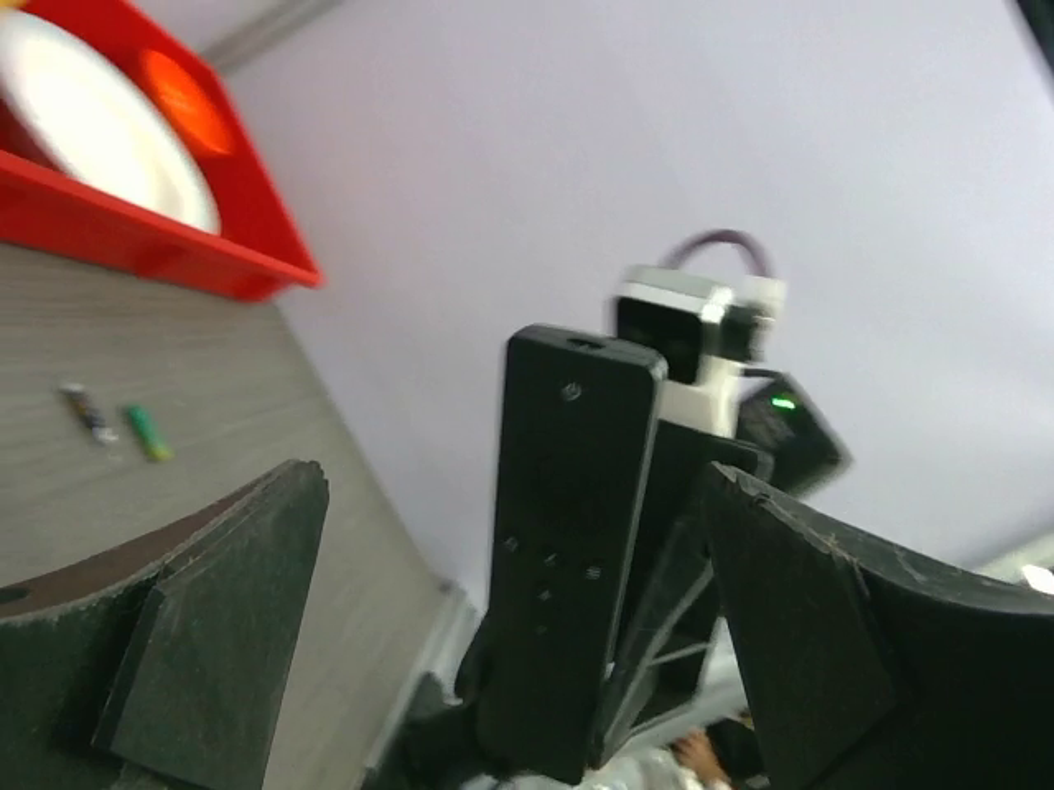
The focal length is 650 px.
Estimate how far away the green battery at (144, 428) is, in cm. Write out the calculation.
Physical size ~ 4.3 cm
Edges: (131, 406), (162, 460)
Size in the image = sqrt((162 - 131)**2 + (460 - 406)**2) = 62 px
Distance from the camera = focal length * physical size / size in the image = 650 * 4.3 / 62 = 45.1 cm
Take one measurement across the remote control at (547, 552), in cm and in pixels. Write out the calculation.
Physical size ~ 3.6 cm
Edges: (495, 543), (628, 567)
Size in the image = sqrt((628 - 495)**2 + (567 - 543)**2) = 135 px
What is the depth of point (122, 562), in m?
0.087
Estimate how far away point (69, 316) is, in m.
0.440
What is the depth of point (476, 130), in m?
0.786
